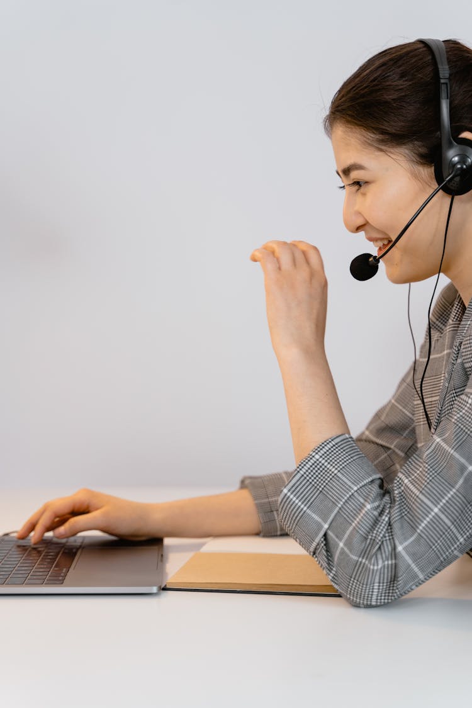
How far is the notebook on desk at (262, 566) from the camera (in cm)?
94.0
